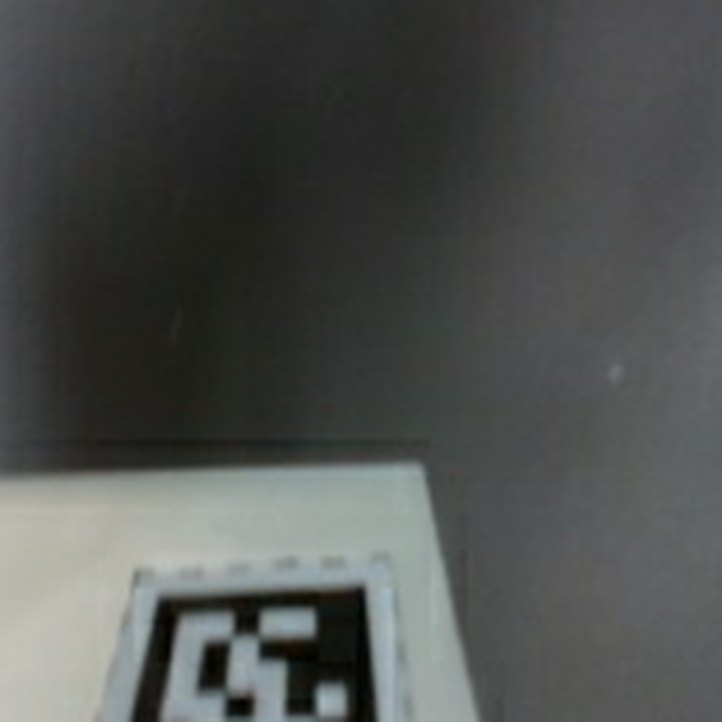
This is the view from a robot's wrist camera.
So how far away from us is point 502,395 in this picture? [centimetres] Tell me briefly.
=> From the viewpoint of this photo, point 502,395 is 13.9 centimetres away.
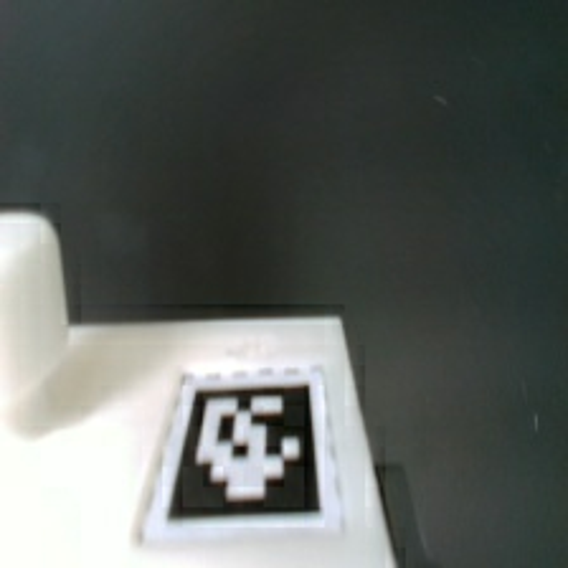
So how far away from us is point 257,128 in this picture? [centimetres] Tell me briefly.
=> From the viewpoint of this photo, point 257,128 is 13.4 centimetres away.
